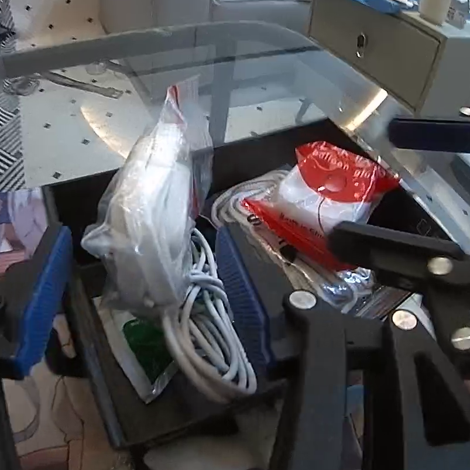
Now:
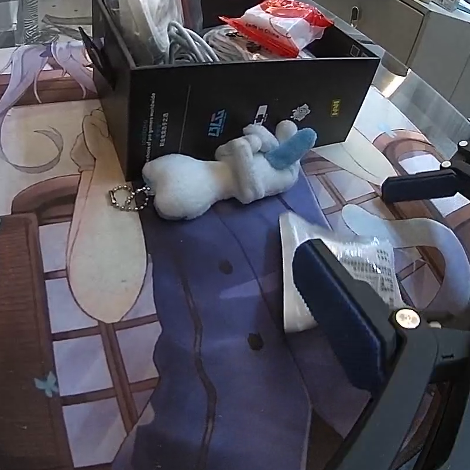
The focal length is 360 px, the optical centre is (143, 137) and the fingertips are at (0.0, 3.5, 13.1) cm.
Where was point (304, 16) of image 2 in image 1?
[363, 193]
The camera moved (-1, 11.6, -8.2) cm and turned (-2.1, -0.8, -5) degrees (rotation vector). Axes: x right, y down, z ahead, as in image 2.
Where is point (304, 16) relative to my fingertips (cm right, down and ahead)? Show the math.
Same point in image 1: (363, 193)
Lens distortion: too large to triangulate
Depth by eye ≈ 22.9 cm
Right of the camera ≈ 11.5 cm
Down from the camera ≈ -8.7 cm
Offset = (right, down, depth) - fingertips = (11.5, -8.7, 22.9) - (0.0, 3.5, 13.1) = (11.5, -12.2, 9.8) cm
Between the fingers? no
